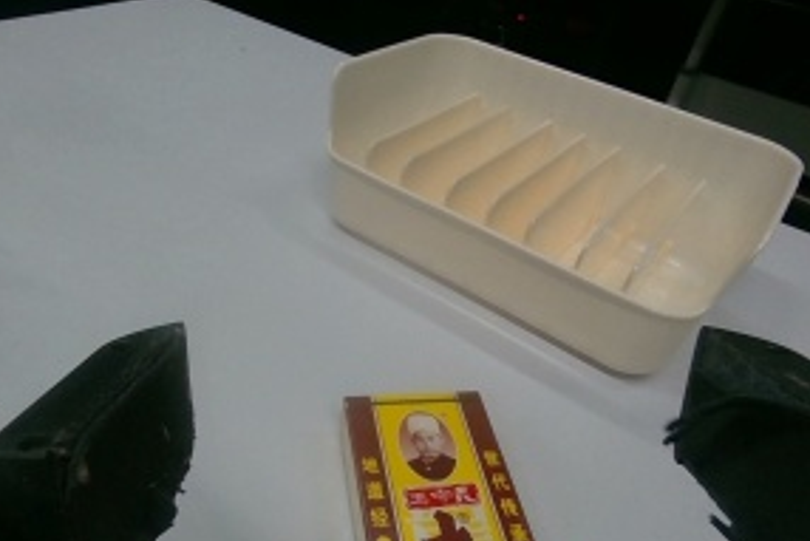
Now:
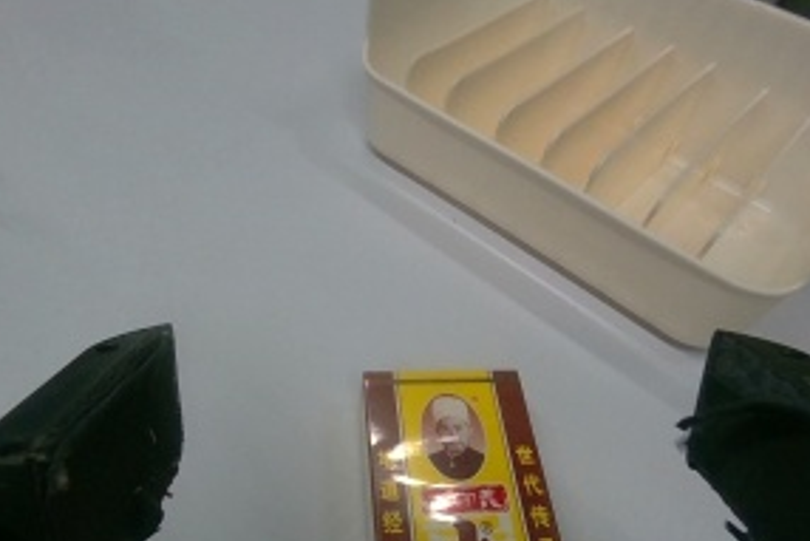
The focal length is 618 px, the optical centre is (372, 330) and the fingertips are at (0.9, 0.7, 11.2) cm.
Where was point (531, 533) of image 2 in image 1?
[502, 521]
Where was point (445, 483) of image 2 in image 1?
[424, 483]
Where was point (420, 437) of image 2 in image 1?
[398, 447]
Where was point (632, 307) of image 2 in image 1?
[572, 342]
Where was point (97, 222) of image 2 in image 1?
[92, 284]
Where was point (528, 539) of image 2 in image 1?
[500, 526]
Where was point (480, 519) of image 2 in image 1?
[456, 511]
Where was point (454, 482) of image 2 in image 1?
[431, 483]
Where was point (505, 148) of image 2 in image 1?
[453, 212]
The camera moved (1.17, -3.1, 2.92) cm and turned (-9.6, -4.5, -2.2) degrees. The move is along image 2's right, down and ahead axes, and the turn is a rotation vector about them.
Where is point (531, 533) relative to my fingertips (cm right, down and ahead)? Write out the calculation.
Match in image 1: (502, 521)
Lens distortion: small
Without the rotation = (502, 521) rotated by (9.6, 4.5, 2.2) degrees = (542, 420)
Disparity in y = 420 - 533 = -113 px
Pixels from centre = 420 - 330 = 90 px
Depth = (focal length × move down - pixels from centre × move ahead) / disparity = (618 × (-3.1) - 90 × 2.92) / (-113) = (-1915.8 - 262.8) / (-113) = -2178.6 / (-113) = 19.3 cm
Right of the camera = (x - centre x) × depth / focal length = (531 - 372) × 19.3 / 618 = 5.0 cm
Down from the camera = (y - centre y) × depth / focal length = (533 - 330) × 19.3 / 618 = 6.3 cm
From the fingertips = (right, down, depth) - fingertips = (5.0, 6.3, 19.3) - (0.9, 0.7, 11.2) = (4.1, 5.6, 8.1) cm
Would closing now pinch that exact spot? no
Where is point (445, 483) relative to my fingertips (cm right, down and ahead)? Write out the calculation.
Match in image 1: (424, 483)
Lens distortion: small
Without the rotation = (424, 483) rotated by (9.6, 4.5, 2.2) degrees = (467, 380)
Disparity in y = 380 - 483 = -103 px
Pixels from centre = 380 - 330 = 50 px
Depth = (focal length × move down - pixels from centre × move ahead) / disparity = (618 × (-3.1) - 50 × 2.92) / (-103) = (-1915.8 - 146) / (-103) = -2061.8 / (-103) = 20.0 cm
Right of the camera = (x - centre x) × depth / focal length = (445 - 372) × 20.0 / 618 = 2.4 cm
Down from the camera = (y - centre y) × depth / focal length = (483 - 330) × 20.0 / 618 = 5.0 cm
From the fingertips = (right, down, depth) - fingertips = (2.4, 5.0, 20.0) - (0.9, 0.7, 11.2) = (1.5, 4.3, 8.8) cm
Would closing now pinch that exact spot? no
